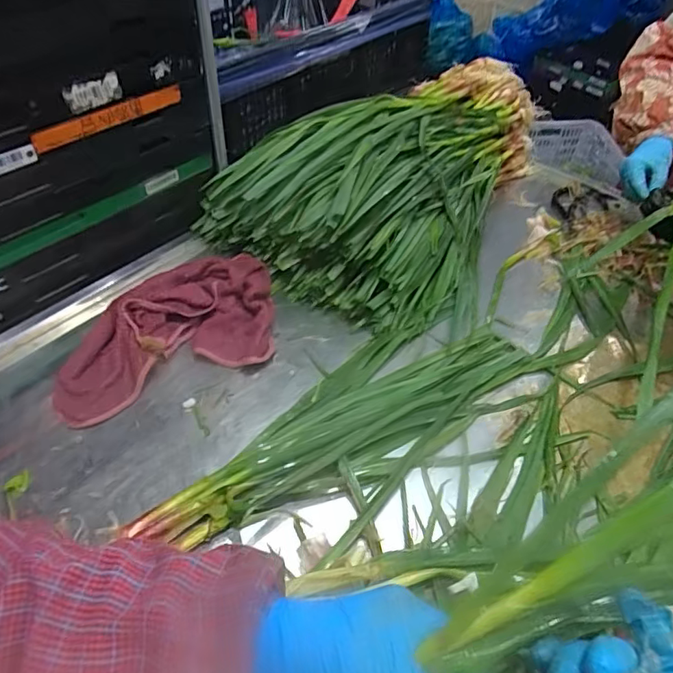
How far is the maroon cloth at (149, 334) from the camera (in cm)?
72.7
